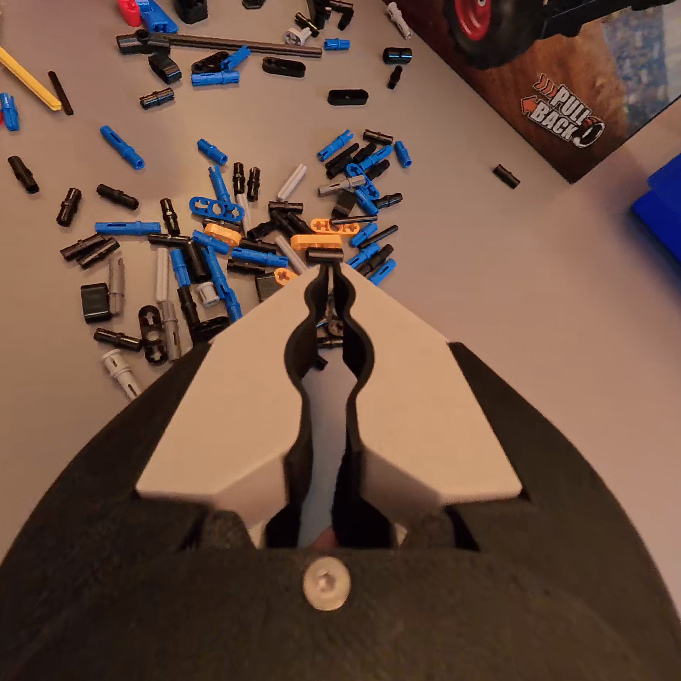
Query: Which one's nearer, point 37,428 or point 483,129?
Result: That would be point 37,428.
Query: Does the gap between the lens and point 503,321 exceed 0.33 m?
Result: nope
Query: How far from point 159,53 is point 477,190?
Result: Just about 0.18 m.
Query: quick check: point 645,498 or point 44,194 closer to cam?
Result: point 44,194
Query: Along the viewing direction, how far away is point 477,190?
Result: That's 0.22 m.
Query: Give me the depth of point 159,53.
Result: I'd estimate 0.19 m.
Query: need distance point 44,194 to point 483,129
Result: About 0.23 m apart.
